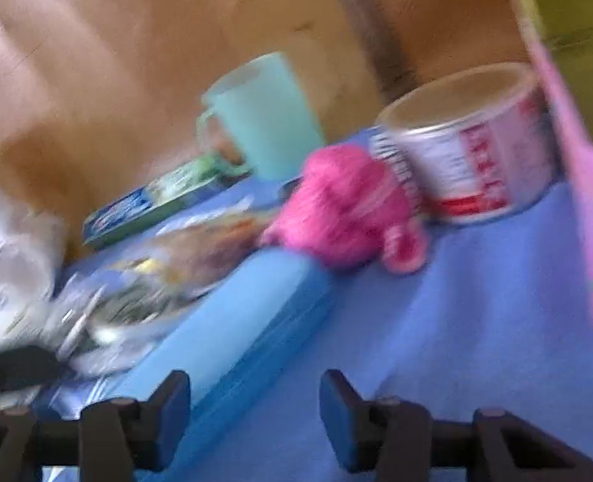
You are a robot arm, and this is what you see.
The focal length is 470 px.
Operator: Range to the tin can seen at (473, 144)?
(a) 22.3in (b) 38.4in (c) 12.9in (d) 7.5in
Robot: d
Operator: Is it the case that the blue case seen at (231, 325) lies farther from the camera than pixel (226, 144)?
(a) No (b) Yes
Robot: a
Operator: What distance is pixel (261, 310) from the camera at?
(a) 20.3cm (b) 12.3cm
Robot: a
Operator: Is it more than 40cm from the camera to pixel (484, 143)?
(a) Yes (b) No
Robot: b
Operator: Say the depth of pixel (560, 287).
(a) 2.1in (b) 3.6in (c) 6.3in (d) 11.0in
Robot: c
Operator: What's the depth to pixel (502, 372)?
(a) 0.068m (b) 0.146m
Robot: b
